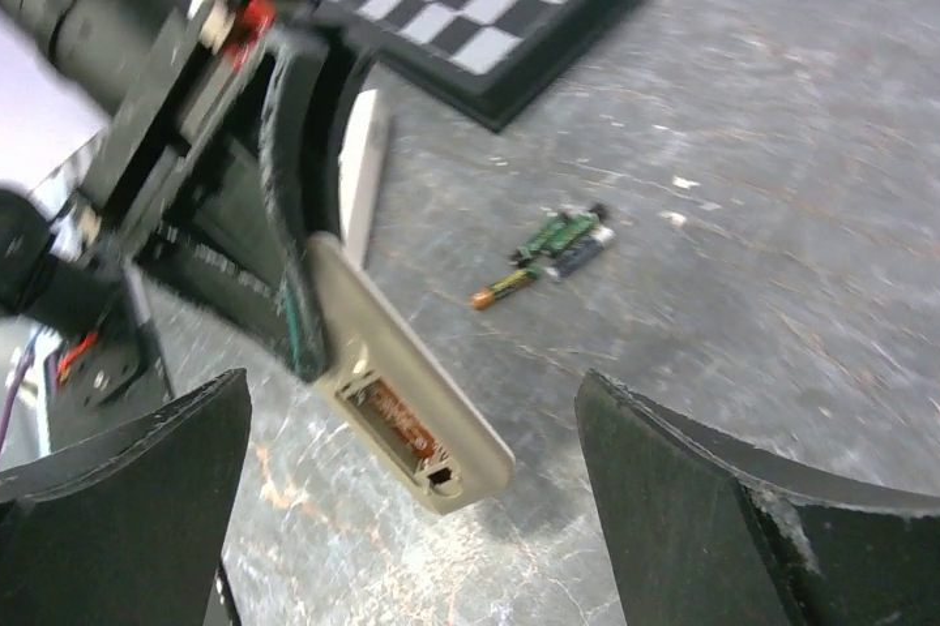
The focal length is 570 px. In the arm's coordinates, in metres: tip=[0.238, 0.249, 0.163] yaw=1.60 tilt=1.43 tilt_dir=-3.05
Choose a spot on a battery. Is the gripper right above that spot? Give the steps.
Battery: pixel (526, 274)
Going straight down, the gripper lands at: (515, 469)
Error right in the picture ≈ 0.005 m
Error up in the picture ≈ 0.125 m
Picture right, in the arm's axes = (cos(yaw), sin(yaw)) = (cos(1.60), sin(1.60)) = (-0.029, 1.000)
Picture up, in the arm's axes = (-sin(yaw), cos(yaw)) = (-1.000, -0.029)
Move = error right × picture right + error up × picture up = 0.005 × (-0.029, 1.000) + 0.125 × (-1.000, -0.029) = (-0.125, 0.001) m
Target = tip + move = (0.238, 0.249) + (-0.125, 0.001) = (0.113, 0.250) m
Distance to move = √((-0.125)² + 0.001²) = 0.125 m
Lined up (within 0.02 m)? 0.125 ≥ 0.02, so no
